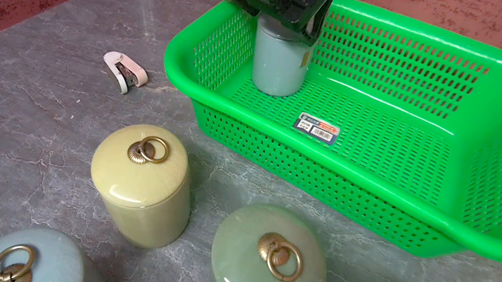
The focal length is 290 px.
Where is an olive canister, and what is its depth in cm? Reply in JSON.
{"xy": [139, 158], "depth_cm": 22.9}
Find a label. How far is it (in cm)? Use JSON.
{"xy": [309, 125], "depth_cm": 38.6}
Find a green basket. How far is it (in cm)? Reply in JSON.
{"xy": [446, 167], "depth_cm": 35.4}
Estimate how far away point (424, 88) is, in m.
0.377
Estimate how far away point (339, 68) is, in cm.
42.1
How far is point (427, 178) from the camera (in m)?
0.343
